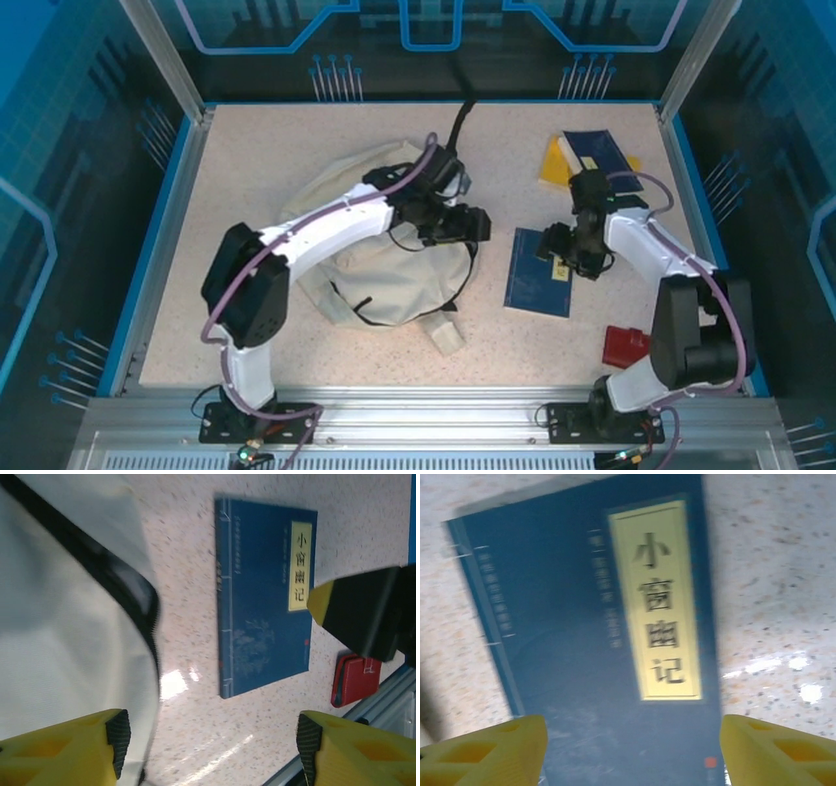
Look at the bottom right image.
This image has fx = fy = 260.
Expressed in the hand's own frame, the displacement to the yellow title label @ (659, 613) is 0.012 m right, 0.028 m up and 0.041 m forward.
